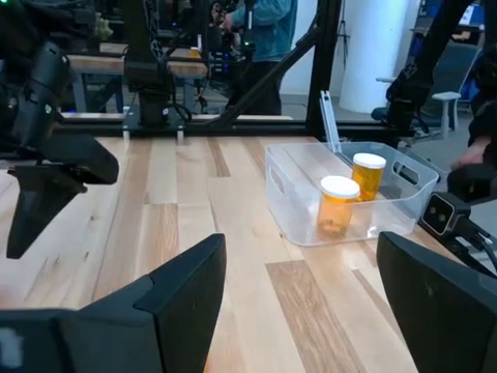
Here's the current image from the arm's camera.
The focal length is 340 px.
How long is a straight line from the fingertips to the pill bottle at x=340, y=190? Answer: 28.5 cm
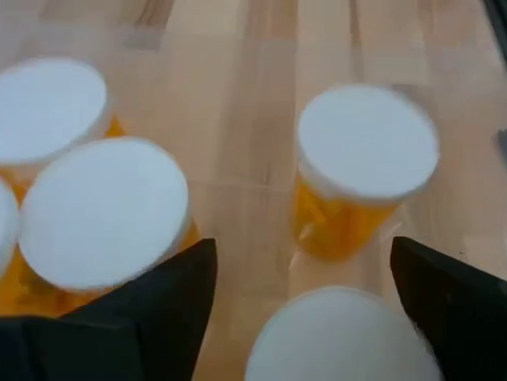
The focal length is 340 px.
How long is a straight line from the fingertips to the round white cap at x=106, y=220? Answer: 5.9 cm
